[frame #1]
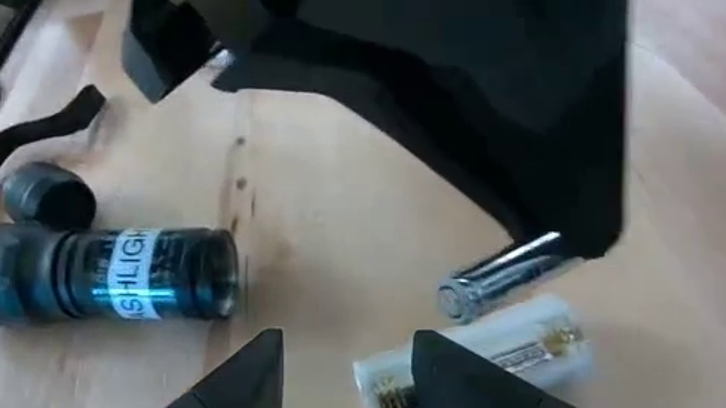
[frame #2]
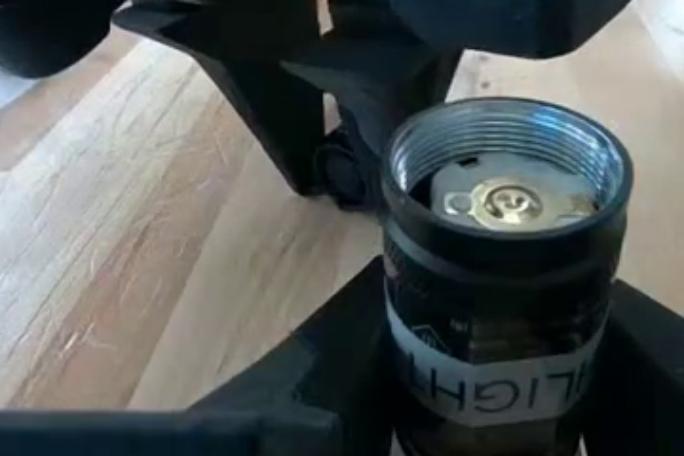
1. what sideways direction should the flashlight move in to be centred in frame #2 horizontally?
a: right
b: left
b
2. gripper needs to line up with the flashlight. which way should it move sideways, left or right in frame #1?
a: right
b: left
b
